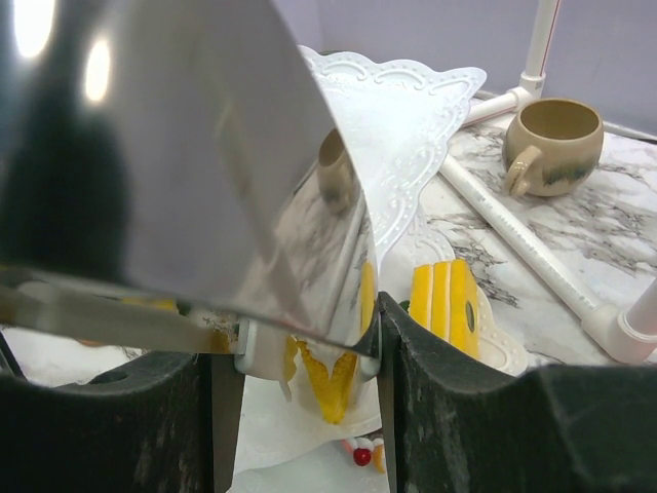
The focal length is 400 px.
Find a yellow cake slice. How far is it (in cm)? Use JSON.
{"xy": [443, 295], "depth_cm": 22.8}
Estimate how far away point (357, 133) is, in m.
0.183
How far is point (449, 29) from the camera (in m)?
0.640
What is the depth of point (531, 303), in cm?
39.3
